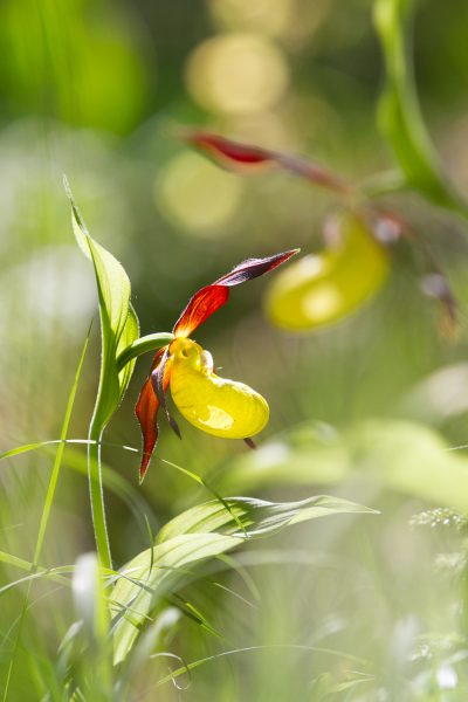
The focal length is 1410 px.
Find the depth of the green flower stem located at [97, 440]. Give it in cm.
42.4 centimetres

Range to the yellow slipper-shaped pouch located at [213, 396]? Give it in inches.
17.5 inches

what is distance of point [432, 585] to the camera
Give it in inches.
17.4 inches

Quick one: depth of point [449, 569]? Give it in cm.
44.1 centimetres

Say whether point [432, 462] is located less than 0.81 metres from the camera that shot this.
Yep

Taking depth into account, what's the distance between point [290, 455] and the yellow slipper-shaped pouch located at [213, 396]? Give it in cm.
6.7 centimetres

